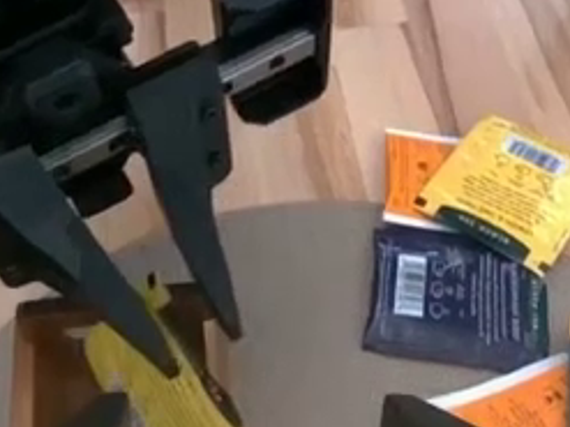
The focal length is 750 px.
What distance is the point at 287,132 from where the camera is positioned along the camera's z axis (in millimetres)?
397

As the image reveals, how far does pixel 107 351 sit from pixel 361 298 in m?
0.127

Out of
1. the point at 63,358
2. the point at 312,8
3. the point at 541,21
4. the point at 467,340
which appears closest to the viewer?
the point at 312,8

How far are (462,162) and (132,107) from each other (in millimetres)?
201

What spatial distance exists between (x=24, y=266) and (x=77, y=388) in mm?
80

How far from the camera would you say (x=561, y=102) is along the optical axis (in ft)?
1.364

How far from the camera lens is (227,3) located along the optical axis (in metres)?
0.233

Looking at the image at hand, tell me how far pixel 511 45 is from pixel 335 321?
207mm

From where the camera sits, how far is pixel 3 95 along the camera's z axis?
0.219 metres

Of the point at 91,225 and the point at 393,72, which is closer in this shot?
the point at 91,225

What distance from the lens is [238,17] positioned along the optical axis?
23.3 centimetres

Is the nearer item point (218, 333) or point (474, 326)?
point (218, 333)

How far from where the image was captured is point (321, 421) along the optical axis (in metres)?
0.299

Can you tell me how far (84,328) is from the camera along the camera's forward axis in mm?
264

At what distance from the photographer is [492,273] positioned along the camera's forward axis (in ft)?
1.114

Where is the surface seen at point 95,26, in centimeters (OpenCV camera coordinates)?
(-5.7, -5.6, 22.7)

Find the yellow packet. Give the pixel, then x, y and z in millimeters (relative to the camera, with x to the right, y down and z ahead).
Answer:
[165, 398], at (-39, 60, 236)

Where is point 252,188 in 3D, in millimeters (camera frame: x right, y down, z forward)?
(-17, -12, 375)
